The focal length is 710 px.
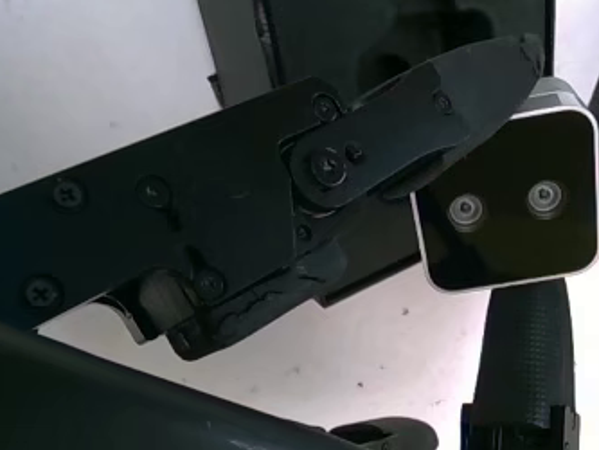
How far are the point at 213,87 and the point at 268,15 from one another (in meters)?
0.044

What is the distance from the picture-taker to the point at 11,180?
7.02 inches

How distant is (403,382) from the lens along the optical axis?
0.270 m

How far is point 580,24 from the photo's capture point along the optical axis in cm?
24.6

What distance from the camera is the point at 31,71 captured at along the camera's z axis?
17.3 centimetres

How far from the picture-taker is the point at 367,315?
0.248 meters

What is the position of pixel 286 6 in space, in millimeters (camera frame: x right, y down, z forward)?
(-2, -44, 152)

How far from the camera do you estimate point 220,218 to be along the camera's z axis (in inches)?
3.38

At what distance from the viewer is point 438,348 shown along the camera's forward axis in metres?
0.273

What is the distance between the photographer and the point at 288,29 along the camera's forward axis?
0.506 feet

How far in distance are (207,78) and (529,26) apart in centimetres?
8.4

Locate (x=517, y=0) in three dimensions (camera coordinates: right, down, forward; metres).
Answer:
(0.055, -0.057, 0.179)

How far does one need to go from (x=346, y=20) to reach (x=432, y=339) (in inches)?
5.77

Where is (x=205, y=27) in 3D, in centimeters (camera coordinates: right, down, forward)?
(-2.2, -4.7, 18.4)

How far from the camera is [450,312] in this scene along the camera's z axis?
0.881 ft
